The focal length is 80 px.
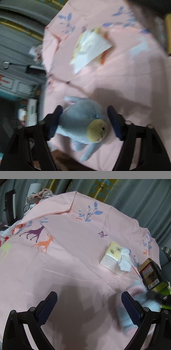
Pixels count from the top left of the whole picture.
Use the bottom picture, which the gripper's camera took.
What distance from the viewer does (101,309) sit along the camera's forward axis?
154 millimetres

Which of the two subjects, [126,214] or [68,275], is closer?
[68,275]

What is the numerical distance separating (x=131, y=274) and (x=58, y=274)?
285 mm

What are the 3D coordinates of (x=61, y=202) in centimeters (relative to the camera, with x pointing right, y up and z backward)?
(-16.4, 42.0, -41.3)

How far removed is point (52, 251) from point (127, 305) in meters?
0.209

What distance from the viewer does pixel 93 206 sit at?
1.557 feet

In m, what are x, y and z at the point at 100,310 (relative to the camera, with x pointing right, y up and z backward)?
(0.032, -0.099, -0.152)

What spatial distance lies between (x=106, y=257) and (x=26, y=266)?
0.218m

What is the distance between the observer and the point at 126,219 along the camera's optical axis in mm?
529

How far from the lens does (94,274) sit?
211mm

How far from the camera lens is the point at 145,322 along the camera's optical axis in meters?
0.040

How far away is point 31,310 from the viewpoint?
5.9cm

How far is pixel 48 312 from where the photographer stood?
76 millimetres

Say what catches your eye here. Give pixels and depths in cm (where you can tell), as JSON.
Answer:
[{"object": "yellow tissue pack", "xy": [114, 257], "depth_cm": 22.9}, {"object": "pink sheet", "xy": [50, 264], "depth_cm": 18.3}, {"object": "toy", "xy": [133, 308], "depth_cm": 6.8}, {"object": "green box", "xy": [165, 288]}]

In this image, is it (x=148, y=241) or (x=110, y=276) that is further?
(x=148, y=241)

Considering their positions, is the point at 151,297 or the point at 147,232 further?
the point at 147,232

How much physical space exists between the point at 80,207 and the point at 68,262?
0.481 metres

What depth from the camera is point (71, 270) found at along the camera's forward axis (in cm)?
19.6
